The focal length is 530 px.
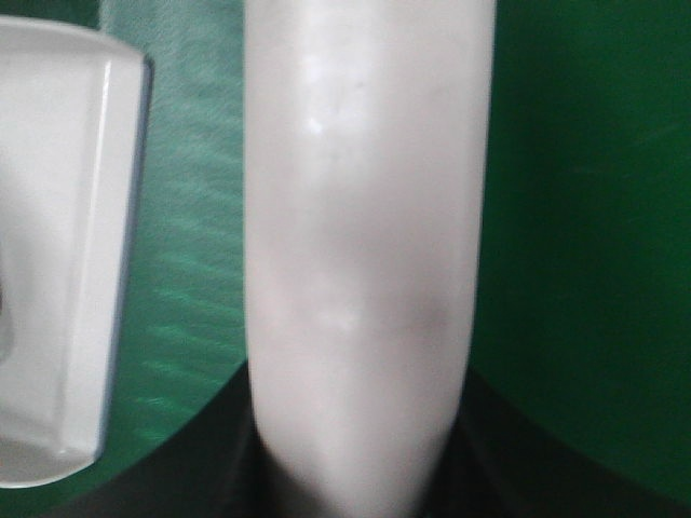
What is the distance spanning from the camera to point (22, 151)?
295mm

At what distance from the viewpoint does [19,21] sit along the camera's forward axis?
0.268 meters

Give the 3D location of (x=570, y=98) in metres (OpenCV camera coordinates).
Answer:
(0.114, -0.073, 0.274)

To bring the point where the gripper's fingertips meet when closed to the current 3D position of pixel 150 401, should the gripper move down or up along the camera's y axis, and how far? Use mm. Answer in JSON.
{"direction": "down", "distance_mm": 59}

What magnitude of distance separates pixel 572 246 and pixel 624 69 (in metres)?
0.092

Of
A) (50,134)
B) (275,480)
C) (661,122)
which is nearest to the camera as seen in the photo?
(275,480)

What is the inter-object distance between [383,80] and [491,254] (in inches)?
8.67

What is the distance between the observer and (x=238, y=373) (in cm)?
9.9

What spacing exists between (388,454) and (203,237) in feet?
0.773

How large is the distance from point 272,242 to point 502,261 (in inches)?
8.62

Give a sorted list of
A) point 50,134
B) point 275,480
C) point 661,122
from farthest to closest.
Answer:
point 50,134
point 661,122
point 275,480

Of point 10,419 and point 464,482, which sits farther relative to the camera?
point 10,419

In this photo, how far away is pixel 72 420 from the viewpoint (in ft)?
0.975

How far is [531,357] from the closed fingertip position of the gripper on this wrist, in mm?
191

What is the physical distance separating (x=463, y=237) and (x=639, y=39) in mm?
247

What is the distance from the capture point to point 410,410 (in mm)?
79

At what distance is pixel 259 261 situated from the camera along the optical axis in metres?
0.086

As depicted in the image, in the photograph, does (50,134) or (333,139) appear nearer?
(333,139)

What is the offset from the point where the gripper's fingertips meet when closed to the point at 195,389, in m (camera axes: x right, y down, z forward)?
(-0.083, 0.051, 0.177)

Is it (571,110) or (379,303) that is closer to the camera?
(379,303)

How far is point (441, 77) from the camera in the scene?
7.6 centimetres

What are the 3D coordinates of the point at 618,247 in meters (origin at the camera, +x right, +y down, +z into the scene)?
(0.139, 0.003, 0.276)

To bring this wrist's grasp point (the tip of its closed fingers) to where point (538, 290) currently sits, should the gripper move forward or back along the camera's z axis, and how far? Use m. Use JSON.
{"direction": "forward", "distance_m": 0.159}

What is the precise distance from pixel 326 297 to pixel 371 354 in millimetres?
11

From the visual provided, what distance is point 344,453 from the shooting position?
0.076 meters

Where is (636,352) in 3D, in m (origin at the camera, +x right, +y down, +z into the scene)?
(0.150, 0.057, 0.278)

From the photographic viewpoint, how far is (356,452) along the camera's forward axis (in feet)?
0.253
